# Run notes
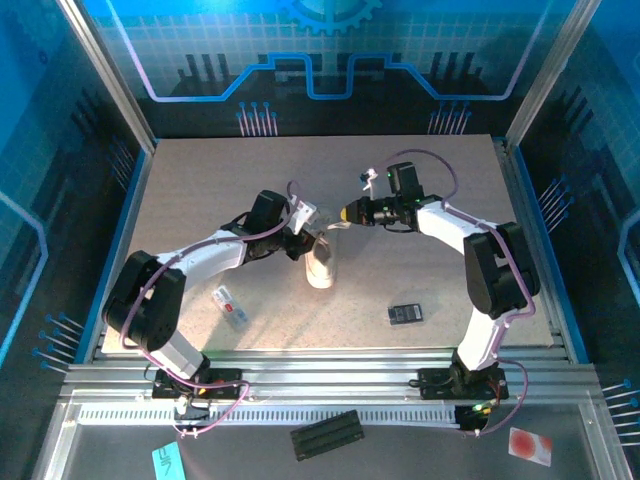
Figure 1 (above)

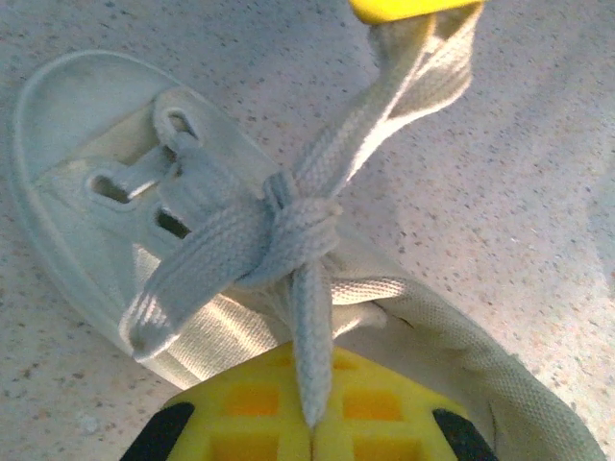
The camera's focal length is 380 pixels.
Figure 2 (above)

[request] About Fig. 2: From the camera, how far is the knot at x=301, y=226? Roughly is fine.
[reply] 79 mm
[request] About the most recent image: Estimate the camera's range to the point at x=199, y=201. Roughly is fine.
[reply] 99 mm
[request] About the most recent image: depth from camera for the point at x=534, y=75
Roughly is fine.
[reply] 288 mm
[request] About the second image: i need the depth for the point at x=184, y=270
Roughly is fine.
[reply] 85 mm
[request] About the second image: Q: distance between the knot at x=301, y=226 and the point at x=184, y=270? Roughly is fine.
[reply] 29 mm
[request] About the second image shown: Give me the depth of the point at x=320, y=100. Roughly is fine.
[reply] 230 mm
